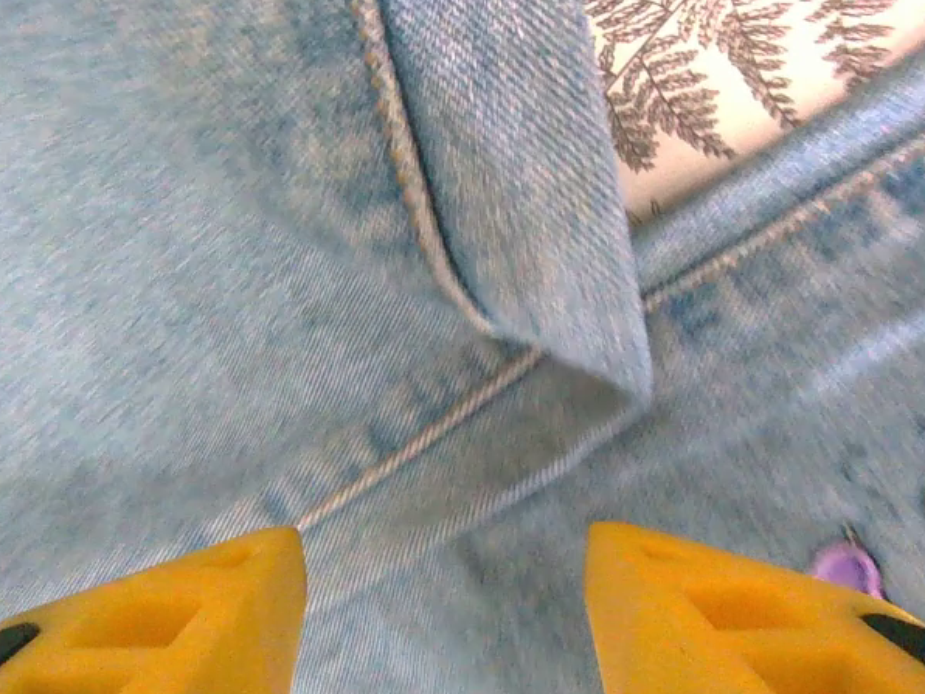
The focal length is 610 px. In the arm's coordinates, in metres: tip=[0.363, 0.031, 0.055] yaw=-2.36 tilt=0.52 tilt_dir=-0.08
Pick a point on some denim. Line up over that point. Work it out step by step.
Denim: pixel (272, 275)
Going straight down, the gripper lands at: (510, 478)
Error right in the picture ≈ -0.058 m
Error up in the picture ≈ 0.045 m
Picture right, in the arm's axes = (cos(yaw), sin(yaw)) = (cos(-2.36), sin(-2.36)) = (-0.710, -0.704)
Picture up, in the arm's axes = (-sin(yaw), cos(yaw)) = (0.704, -0.710)
Move = error right × picture right + error up × picture up = -0.058 × (-0.710, -0.704) + 0.045 × (0.704, -0.710) = (0.073, 0.009) m
Target = tip + move = (0.363, 0.031) + (0.073, 0.009) = (0.436, 0.040) m
Length of the move = √(0.073² + 0.009²) = 0.074 m
Lined up to begin with (within 0.02 m)? 0.074 ≥ 0.02, so no
